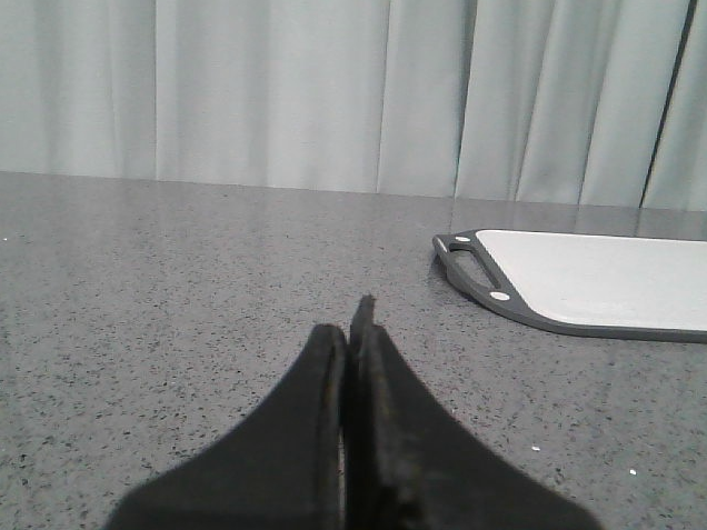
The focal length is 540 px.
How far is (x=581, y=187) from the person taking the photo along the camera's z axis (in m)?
0.815

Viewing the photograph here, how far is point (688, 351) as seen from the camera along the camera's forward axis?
1.260 feet

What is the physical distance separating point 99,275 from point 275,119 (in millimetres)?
385

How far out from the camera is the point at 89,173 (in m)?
0.778

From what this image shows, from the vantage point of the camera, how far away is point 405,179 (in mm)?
793

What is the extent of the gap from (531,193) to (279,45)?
0.421 meters

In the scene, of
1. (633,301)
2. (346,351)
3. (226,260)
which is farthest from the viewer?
(226,260)

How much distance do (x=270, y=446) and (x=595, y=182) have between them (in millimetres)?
835

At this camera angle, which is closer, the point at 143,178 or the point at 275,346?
the point at 275,346

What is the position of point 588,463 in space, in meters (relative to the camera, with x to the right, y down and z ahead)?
(0.112, 0.094, 0.266)

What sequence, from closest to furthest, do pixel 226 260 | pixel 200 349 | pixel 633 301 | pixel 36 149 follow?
pixel 200 349 < pixel 633 301 < pixel 226 260 < pixel 36 149

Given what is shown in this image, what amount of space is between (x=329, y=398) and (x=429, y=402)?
0.016m

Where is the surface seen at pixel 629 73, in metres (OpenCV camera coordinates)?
(0.382, -0.265, 0.749)

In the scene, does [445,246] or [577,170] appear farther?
[577,170]

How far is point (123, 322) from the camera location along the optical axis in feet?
1.224

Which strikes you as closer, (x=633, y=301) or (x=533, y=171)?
(x=633, y=301)

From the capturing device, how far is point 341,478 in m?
0.162

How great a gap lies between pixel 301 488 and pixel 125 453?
0.737 feet

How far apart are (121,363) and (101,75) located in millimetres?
546

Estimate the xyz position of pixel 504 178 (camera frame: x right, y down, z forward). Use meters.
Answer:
(0.221, -0.128, 0.797)

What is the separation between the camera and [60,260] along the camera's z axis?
0.473 meters

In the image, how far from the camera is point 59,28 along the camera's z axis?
0.701 metres

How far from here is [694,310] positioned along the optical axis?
0.436 meters
